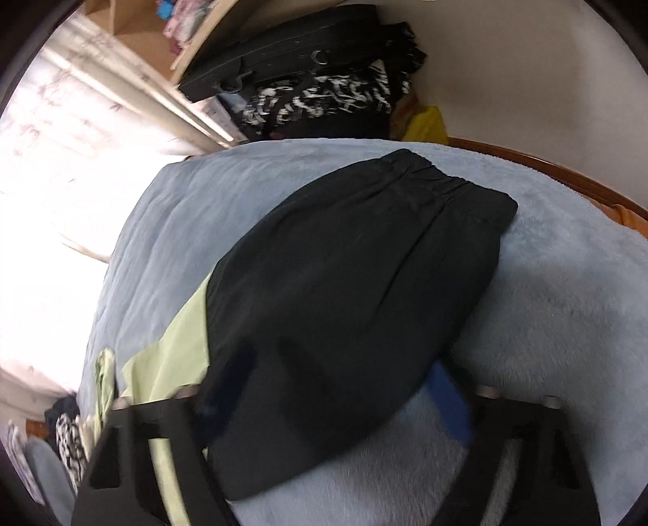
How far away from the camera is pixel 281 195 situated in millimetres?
372

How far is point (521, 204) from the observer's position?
0.614 ft

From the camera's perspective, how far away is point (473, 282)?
6.32 inches

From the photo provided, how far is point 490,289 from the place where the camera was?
0.164m

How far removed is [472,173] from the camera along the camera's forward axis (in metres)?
0.238

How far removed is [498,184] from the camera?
21.4 centimetres

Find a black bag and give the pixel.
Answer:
(284, 49)

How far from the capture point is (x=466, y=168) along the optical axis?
246 millimetres
